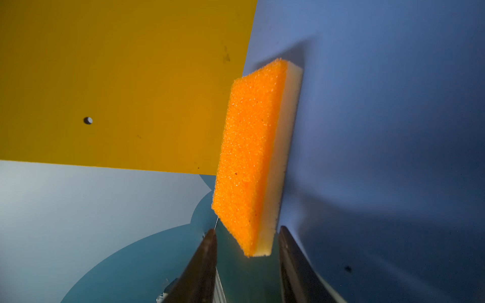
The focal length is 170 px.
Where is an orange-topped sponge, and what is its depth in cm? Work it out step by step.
Position in the image: (263, 100)
Opposite edges: (239, 243), (270, 63)
Span in pixels = sqrt((270 - 239)**2 + (243 - 63)**2) = 183 px
True span ~ 11.8 cm
Distance = focal length * true span / span in pixels = 170 * 11.8 / 183 = 11.0 cm
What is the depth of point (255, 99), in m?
0.125
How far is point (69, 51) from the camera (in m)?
0.132
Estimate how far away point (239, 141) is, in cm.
13.6
